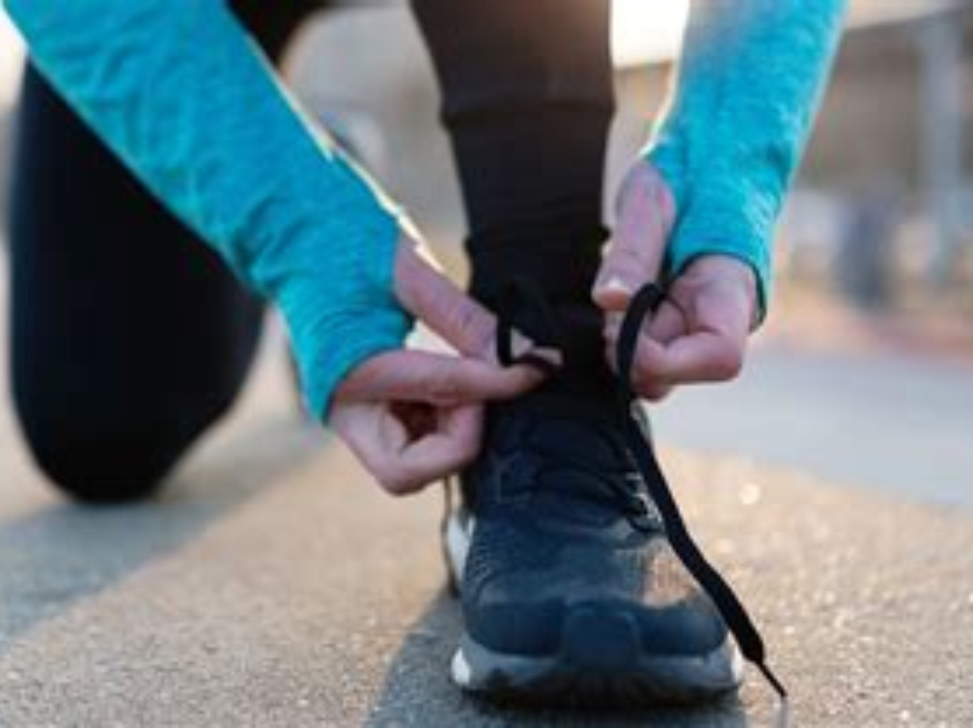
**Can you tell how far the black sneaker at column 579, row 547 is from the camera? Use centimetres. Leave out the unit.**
97

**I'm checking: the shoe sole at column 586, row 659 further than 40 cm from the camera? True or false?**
True

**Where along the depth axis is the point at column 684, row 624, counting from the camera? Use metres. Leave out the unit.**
0.93

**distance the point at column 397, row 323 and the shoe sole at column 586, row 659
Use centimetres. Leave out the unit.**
18

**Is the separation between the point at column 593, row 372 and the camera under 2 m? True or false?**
True

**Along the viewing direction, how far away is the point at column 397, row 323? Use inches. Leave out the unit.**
41

